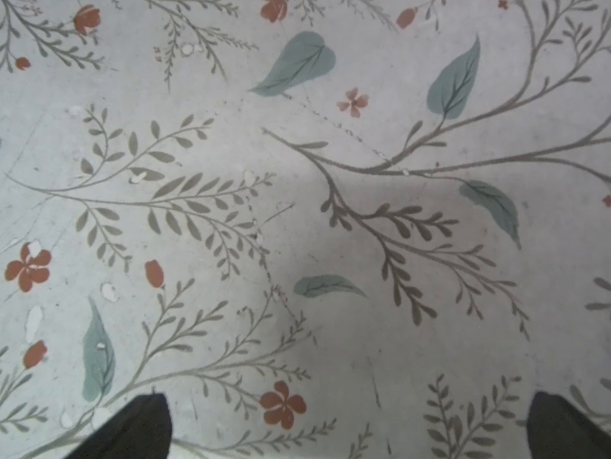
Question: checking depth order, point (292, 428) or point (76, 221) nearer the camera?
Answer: point (292, 428)

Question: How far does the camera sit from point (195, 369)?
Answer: 14.5 centimetres

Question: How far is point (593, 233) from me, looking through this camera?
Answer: 12.5 centimetres

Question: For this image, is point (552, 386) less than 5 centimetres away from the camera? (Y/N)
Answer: N

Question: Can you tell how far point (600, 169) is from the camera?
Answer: 12.7 centimetres

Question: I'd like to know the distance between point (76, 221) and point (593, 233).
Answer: 18.9 centimetres

